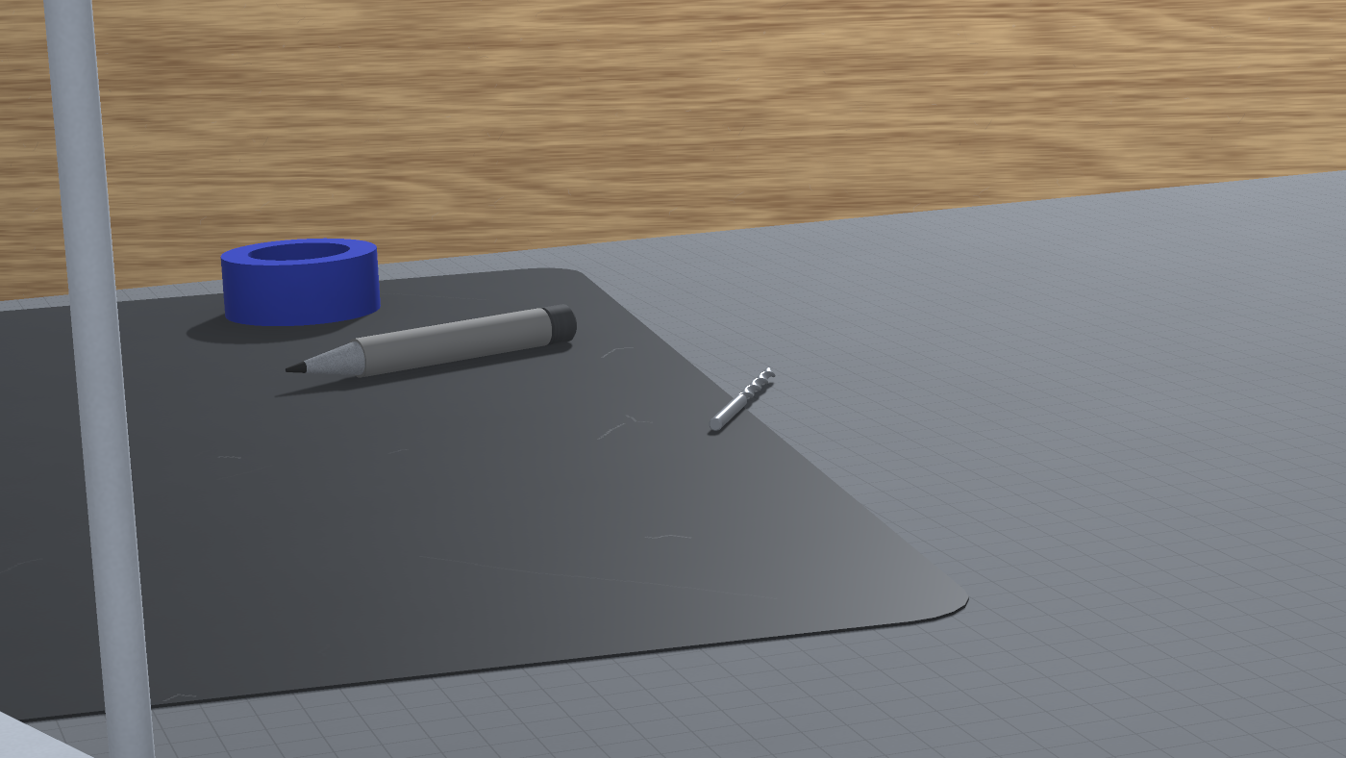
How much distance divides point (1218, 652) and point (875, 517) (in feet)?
0.387

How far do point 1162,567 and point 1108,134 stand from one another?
3.405 metres

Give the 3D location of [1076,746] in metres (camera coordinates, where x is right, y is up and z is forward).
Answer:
(0.069, -0.063, 0.493)

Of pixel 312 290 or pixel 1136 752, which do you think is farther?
pixel 312 290

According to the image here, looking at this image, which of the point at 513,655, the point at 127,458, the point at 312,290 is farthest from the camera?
the point at 312,290

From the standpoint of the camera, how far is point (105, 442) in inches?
16.48

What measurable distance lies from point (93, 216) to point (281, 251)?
51.3 cm

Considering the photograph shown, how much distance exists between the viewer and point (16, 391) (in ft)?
2.663

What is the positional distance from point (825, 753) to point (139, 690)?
126 mm

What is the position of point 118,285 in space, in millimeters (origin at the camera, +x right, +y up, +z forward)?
(-803, 136, 4189)

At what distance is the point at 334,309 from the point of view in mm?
891

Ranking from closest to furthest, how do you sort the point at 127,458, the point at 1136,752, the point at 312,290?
the point at 127,458
the point at 1136,752
the point at 312,290

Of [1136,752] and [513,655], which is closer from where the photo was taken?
[1136,752]

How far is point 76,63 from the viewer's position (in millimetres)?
407

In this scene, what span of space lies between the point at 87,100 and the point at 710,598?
0.706ft

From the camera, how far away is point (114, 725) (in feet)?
1.405

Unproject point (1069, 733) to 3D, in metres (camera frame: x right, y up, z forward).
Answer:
(0.068, -0.061, 0.500)

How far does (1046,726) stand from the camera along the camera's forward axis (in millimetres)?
503

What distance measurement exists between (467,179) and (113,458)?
3681 millimetres

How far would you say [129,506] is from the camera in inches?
16.64

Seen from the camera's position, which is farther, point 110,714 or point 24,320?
point 24,320

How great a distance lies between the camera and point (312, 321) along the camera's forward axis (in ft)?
2.918

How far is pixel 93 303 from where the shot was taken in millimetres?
414
